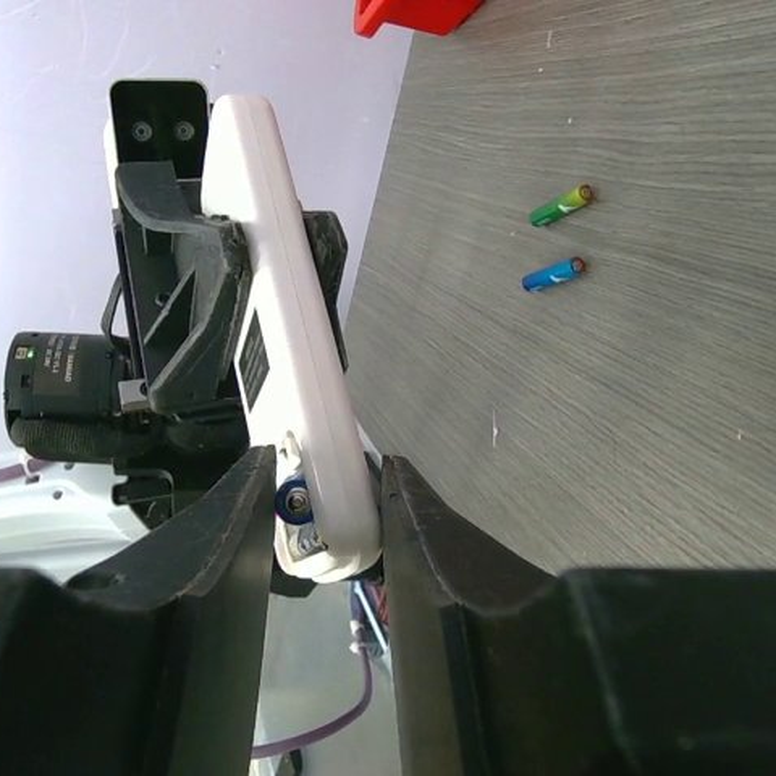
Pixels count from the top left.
end effector lateral offset to the blue battery located at x=558, y=274: right: 0.119m
forward distance from the gripper tips along the tool axis to the blue battery located at x=558, y=274: 0.184m
